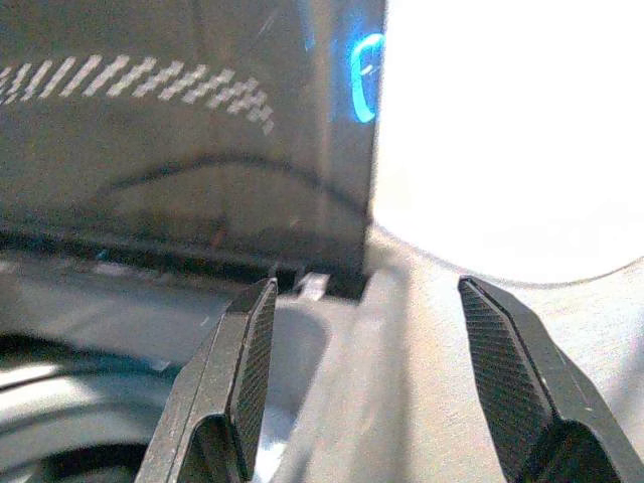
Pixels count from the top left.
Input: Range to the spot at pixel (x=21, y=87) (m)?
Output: 0.35 m
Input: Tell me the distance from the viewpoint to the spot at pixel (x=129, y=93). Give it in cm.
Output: 32 cm
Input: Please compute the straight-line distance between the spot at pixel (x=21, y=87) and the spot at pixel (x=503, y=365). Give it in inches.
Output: 17 in
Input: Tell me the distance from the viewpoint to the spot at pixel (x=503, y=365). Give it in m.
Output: 0.08 m
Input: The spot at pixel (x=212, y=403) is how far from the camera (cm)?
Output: 7 cm
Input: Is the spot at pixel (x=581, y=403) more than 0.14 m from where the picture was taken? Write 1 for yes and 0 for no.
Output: 0
